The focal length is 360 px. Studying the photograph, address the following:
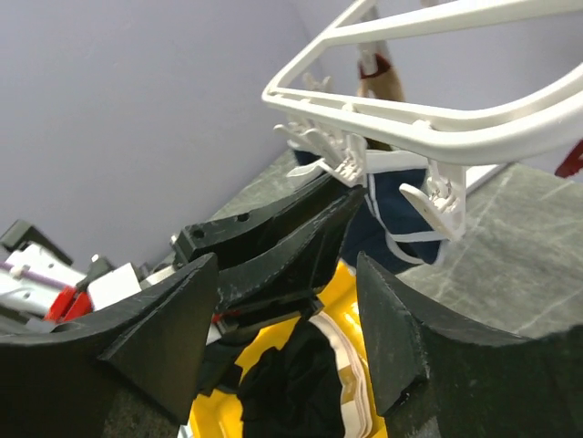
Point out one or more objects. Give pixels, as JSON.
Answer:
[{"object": "hanger", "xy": [492, 123]}]

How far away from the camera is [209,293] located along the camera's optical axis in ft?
0.427

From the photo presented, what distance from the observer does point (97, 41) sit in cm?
71.1

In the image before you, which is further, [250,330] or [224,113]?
[224,113]

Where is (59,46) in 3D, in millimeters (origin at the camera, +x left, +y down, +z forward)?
(462, -330, 684)

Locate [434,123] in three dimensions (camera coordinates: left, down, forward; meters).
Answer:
(-0.061, -0.042, 0.160)

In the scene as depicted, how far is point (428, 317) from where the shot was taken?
0.081 meters

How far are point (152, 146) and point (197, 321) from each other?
0.828 m

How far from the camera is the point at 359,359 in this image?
1.760 ft

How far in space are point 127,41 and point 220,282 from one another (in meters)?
0.734

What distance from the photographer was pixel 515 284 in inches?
20.55

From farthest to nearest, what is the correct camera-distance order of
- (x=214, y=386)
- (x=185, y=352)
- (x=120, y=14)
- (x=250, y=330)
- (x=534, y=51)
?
1. (x=120, y=14)
2. (x=534, y=51)
3. (x=214, y=386)
4. (x=250, y=330)
5. (x=185, y=352)

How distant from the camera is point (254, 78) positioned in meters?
0.910

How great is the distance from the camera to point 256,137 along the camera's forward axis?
980 mm

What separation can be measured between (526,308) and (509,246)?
0.105 m

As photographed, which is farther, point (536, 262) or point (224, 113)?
point (224, 113)

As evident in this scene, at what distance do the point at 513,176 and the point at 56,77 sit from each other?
2.923 feet

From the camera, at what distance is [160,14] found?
74.7 centimetres
